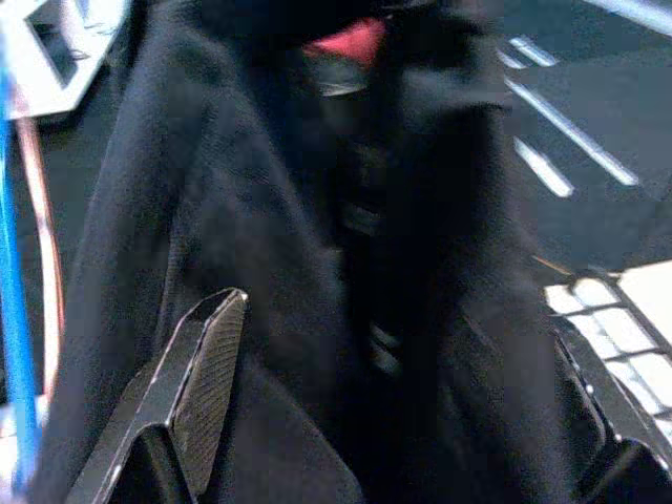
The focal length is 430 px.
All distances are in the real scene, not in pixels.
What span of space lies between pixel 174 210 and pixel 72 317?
0.104ft

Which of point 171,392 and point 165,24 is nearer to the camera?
point 171,392

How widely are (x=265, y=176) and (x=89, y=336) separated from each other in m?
0.054

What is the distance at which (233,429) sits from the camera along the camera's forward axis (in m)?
0.105

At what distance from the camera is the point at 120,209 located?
0.301ft

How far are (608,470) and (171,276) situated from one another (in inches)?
3.66

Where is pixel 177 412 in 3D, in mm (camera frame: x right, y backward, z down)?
(-26, -68, 26)

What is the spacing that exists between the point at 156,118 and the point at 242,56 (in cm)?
2.9

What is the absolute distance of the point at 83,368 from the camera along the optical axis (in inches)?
3.37

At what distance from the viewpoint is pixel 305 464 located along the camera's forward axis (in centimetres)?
11.7

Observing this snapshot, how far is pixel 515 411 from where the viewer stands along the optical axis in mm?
72

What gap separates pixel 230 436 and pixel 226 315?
3.6 centimetres

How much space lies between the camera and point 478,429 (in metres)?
0.078

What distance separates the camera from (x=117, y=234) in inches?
3.61

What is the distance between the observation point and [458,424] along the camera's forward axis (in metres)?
0.083

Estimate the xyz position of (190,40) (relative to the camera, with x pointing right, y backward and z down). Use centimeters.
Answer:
(-3.5, -9.9, -4.9)

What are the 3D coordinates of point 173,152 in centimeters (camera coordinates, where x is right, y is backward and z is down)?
(-3.8, -9.9, -2.3)

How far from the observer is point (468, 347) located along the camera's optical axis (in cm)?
8.1

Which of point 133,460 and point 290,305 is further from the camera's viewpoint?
point 290,305

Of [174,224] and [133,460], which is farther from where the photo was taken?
[174,224]

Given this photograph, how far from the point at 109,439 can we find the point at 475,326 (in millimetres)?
64
